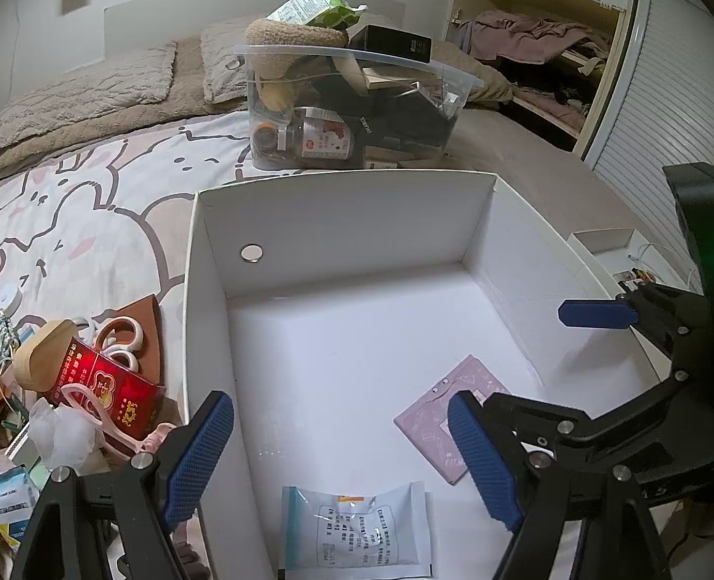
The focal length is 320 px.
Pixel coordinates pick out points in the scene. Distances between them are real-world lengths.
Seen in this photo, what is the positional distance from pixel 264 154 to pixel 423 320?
364mm

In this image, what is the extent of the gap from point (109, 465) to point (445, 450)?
0.781ft

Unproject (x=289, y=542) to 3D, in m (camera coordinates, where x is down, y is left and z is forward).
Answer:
(0.150, 0.038, 0.142)

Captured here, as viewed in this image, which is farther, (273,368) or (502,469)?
(273,368)

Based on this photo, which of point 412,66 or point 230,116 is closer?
point 412,66

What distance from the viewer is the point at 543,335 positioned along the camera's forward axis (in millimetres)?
245

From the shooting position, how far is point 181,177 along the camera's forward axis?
41.9 cm

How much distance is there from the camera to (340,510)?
157 mm

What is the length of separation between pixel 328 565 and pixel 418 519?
62 mm

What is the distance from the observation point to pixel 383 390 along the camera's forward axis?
0.771 ft

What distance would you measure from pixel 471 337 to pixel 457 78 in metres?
0.39

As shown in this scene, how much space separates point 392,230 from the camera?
28.3cm

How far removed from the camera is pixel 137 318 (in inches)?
8.93

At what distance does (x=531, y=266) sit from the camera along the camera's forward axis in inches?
9.77

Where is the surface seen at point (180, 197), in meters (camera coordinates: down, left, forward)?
(-0.135, 0.245, 0.385)

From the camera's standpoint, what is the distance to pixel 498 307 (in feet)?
0.99

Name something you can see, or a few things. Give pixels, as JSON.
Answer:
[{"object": "clear packet", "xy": [353, 533]}, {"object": "white box", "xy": [196, 318]}]

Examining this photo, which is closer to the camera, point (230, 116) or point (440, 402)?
point (440, 402)
